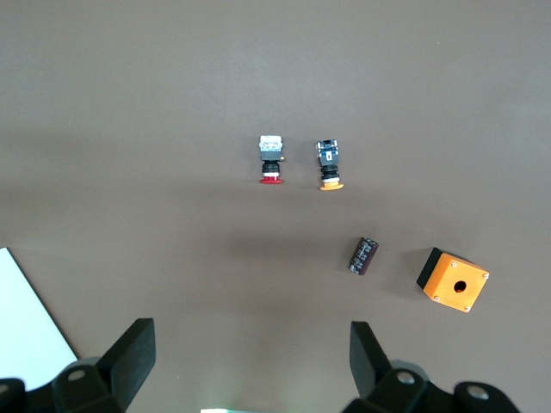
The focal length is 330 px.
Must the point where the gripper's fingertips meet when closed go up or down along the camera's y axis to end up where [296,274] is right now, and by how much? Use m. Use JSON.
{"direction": "down", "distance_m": 0.062}

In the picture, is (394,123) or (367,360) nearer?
(367,360)

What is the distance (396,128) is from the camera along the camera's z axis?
1.810 feet

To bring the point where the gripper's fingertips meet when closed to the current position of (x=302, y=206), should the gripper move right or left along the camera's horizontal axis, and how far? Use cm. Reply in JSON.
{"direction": "right", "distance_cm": 5.4}

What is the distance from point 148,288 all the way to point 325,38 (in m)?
0.532

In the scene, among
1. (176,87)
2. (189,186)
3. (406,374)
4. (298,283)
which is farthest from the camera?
(298,283)

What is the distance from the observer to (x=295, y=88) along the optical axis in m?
0.537

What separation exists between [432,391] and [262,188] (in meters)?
0.486

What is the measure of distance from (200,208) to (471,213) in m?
0.478

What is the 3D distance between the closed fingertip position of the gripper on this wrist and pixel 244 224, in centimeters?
43.0

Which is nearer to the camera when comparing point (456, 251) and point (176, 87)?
point (176, 87)

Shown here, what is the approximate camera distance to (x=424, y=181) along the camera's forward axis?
0.572m

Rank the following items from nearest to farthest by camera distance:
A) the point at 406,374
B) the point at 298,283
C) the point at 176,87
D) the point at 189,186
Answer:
the point at 406,374, the point at 176,87, the point at 189,186, the point at 298,283

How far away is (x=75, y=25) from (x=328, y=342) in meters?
0.697

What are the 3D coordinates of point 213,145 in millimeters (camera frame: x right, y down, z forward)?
(-107, -104, 558)

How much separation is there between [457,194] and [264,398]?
544 mm

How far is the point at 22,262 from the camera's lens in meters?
0.604

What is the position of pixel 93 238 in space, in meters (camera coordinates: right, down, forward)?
(-0.331, 0.056, 0.595)

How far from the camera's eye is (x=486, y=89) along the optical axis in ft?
1.762

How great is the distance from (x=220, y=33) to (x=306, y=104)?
0.173m

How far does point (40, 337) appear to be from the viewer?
1.917 feet

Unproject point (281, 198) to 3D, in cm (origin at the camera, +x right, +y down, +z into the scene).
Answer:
(0.7, -1.6, 57.9)

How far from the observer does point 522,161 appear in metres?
0.564

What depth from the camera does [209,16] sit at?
512 mm

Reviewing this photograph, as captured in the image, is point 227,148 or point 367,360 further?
point 227,148

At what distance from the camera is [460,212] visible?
0.585 m

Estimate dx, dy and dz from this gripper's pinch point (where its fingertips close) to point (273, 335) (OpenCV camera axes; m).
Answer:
(0.002, 0.186, 0.477)
